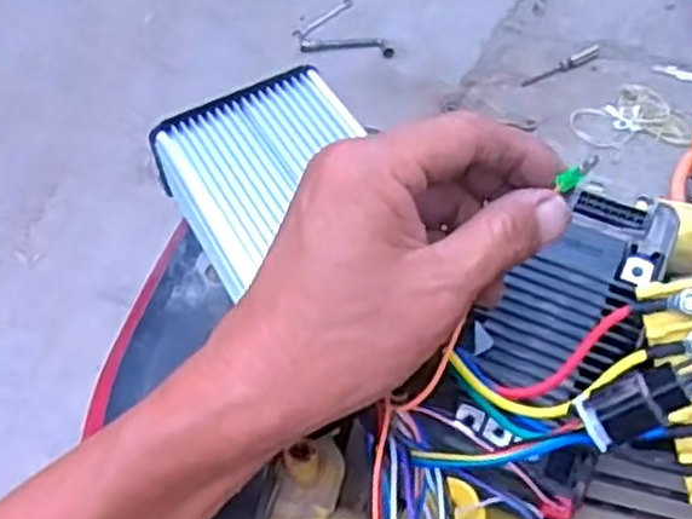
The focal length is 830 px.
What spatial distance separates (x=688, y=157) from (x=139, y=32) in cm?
93.6

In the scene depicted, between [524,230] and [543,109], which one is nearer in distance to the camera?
[524,230]

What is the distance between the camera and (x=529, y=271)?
0.393 m

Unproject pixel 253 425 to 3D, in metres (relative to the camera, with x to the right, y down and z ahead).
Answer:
(-0.030, 0.055, 0.274)

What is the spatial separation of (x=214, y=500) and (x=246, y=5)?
1.366m

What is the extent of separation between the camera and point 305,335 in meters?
0.271

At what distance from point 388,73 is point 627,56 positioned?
0.403 meters

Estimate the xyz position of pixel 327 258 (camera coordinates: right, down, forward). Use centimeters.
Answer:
(-0.6, 0.0, 27.0)

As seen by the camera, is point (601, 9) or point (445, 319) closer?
point (445, 319)

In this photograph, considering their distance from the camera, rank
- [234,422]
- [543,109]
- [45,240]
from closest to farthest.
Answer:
[234,422] → [45,240] → [543,109]

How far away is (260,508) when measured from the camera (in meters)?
0.344

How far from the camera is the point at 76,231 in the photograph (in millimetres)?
1209

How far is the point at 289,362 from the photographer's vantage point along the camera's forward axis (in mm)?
272

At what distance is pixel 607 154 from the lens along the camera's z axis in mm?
1293

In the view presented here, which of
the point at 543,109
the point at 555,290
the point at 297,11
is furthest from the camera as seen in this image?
the point at 297,11

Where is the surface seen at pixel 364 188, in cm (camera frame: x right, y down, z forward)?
(0.6, -2.3, 27.2)

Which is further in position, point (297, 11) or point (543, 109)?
point (297, 11)

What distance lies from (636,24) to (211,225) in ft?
4.035

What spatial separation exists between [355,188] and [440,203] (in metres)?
0.060

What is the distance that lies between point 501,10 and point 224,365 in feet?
4.401

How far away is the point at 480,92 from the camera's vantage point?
1376 mm

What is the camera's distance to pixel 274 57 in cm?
141.7

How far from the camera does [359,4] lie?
1.533m
